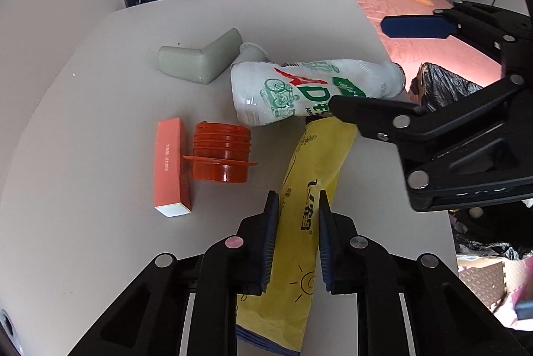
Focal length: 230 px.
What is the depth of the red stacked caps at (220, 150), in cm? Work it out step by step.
True size ≈ 3.3 cm
Edge pixels: (218, 182), (223, 123)
Size in pixels = √((223 − 218)² + (182 − 123)²) = 59 px
Distance from the camera = focal length × true size ÷ size in pixels = 230 × 3.3 ÷ 59 = 12.9 cm
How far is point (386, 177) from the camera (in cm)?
16.5
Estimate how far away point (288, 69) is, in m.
0.157
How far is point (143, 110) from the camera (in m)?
0.172
